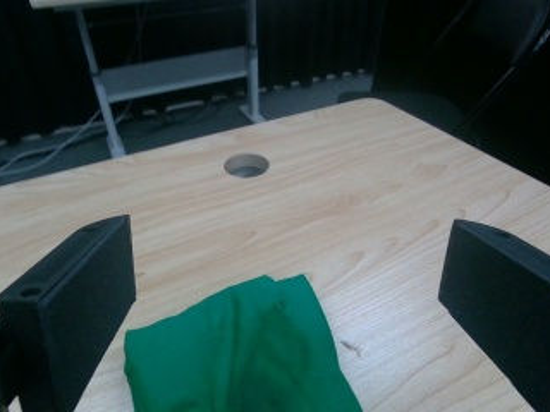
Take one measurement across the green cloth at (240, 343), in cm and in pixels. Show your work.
Physical size ≈ 11.8 cm
Edges: (126, 343), (334, 343)
Size in pixels = 334 - 126 = 208 px
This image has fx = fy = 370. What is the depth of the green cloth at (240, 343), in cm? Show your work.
Depth = focal length × physical size / size in pixels = 370 × 11.8 / 208 = 21.0 cm
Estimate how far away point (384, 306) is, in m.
0.263
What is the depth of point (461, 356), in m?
0.232
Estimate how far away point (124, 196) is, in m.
0.375
